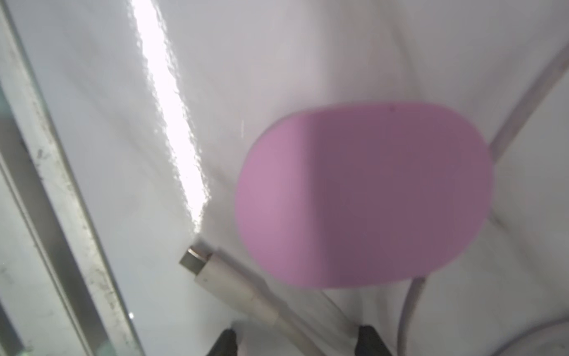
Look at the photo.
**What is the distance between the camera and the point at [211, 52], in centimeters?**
Estimated at 7.6 cm.

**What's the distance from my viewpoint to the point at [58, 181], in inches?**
Looks like 3.3 in.

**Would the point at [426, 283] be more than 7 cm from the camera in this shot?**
yes

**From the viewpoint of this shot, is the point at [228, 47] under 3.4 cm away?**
no

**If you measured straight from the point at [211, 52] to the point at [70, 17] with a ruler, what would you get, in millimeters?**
36 mm

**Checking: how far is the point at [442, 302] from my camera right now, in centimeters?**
About 9.4 cm.

